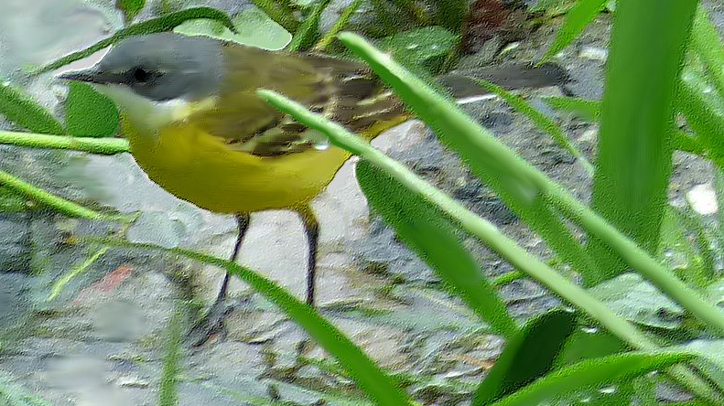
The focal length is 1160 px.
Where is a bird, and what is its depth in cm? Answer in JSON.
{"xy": [249, 133], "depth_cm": 37.7}
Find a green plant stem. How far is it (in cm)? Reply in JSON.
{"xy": [32, 139], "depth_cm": 38.9}
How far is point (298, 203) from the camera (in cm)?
38.9
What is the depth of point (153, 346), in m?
0.356
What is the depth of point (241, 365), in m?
0.356
